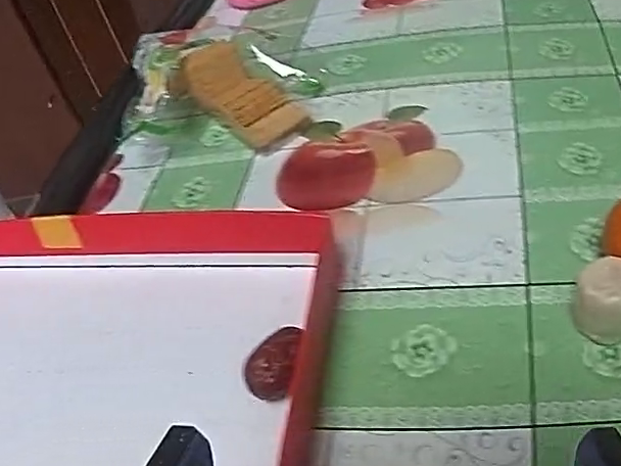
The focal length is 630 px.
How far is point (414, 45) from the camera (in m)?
0.368
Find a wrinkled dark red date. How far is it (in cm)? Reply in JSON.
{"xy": [267, 373], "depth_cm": 20.7}
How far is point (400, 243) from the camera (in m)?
0.260
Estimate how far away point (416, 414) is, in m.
0.209
